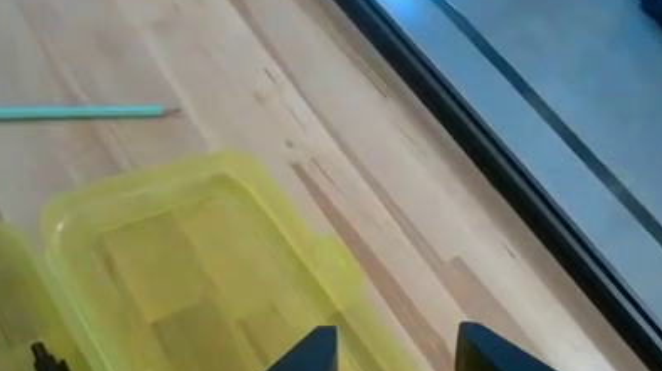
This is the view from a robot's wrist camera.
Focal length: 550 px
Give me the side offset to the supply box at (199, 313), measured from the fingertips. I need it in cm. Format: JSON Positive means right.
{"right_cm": -9.3}
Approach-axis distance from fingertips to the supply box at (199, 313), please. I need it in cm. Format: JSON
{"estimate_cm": 18.2}
